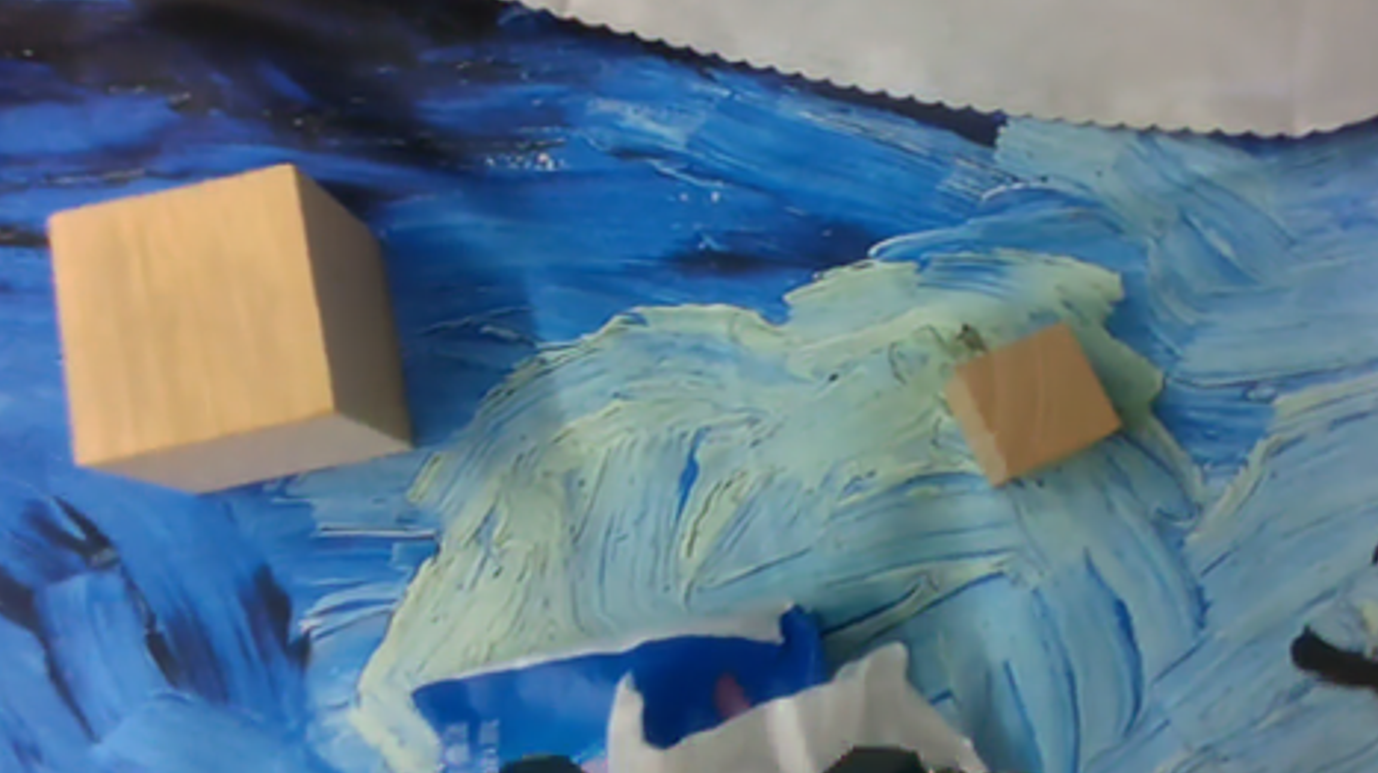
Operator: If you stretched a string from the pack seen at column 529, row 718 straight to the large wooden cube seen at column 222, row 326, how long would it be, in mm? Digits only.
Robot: 111
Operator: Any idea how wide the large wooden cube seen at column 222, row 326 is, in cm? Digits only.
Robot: 7.8
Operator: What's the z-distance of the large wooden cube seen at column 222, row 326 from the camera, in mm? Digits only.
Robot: 296
